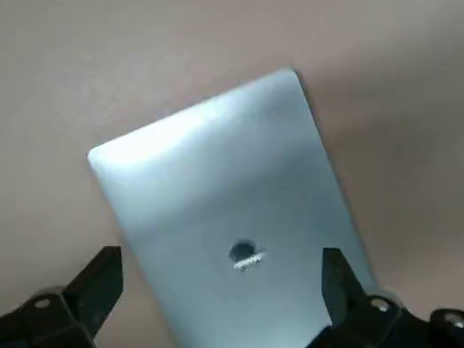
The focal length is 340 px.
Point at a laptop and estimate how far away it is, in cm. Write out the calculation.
Pixel: (224, 194)
Opposite edges: (142, 270), (339, 189)
Size in the image = √((339 − 142)² + (270 − 189)²) = 213 px
Real size ≈ 21.3 cm
Depth = focal length × real size ÷ size in the image = 340 × 21.3 ÷ 213 = 34.0 cm
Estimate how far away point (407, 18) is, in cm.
31.1
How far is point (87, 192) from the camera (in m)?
0.33
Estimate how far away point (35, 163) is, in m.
0.33
